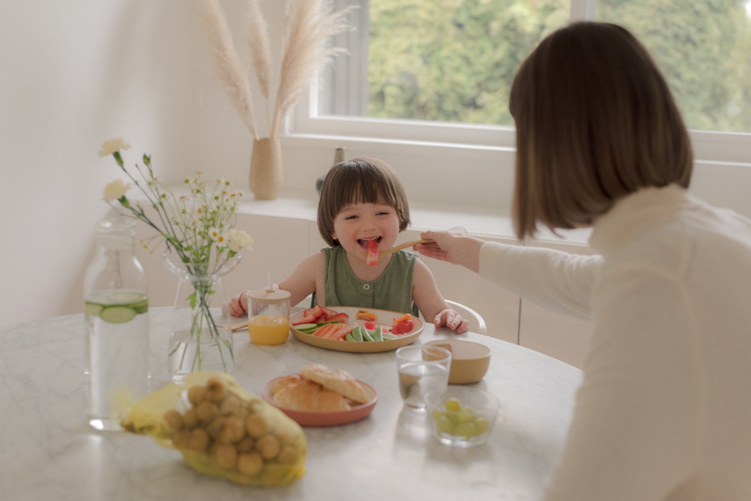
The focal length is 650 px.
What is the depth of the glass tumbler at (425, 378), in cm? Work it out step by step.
Endpoints: (420, 344), (420, 408)
Physical size ≈ 10.4 cm
Size in pixels = 408 − 344 = 64 px
Distance = focal length × physical size / size in pixels = 650 × 10.4 / 64 = 105.6 cm
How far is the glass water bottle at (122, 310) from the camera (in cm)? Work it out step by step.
Endpoints: (112, 217), (119, 430)
Physical size ≈ 31.4 cm
Size in pixels = √((119 − 112)² + (430 − 217)²) = 213 px
Distance = focal length × physical size / size in pixels = 650 × 31.4 / 213 = 95.8 cm
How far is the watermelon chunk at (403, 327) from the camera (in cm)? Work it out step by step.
Endpoints: (391, 331), (413, 324)
Physical size ≈ 5.1 cm
Size in pixels = √((413 − 391)² + (331 − 324)²) = 23 px
Distance = focal length × physical size / size in pixels = 650 × 5.1 / 23 = 144.1 cm
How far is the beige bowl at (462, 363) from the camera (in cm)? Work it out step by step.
Endpoints: (425, 344), (482, 344)
Physical size ≈ 10.0 cm
Size in pixels = 482 − 425 = 57 px
Distance = focal length × physical size / size in pixels = 650 × 10.0 / 57 = 114.0 cm
